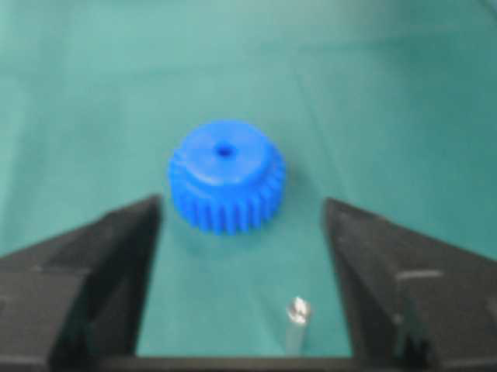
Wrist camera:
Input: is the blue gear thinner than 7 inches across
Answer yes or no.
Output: Yes.
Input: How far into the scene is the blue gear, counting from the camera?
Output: About 13 inches.
